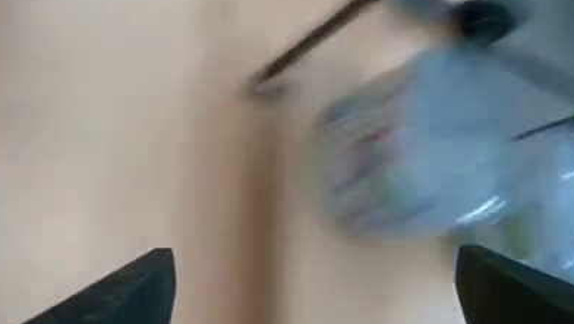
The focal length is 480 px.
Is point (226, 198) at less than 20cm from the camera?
nope
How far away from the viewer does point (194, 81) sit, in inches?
about 10.7in
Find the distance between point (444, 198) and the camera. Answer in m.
about 0.216m
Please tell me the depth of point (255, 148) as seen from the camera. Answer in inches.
about 11.2in
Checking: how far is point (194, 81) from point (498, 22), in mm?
about 293mm
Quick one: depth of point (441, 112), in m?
about 0.218m
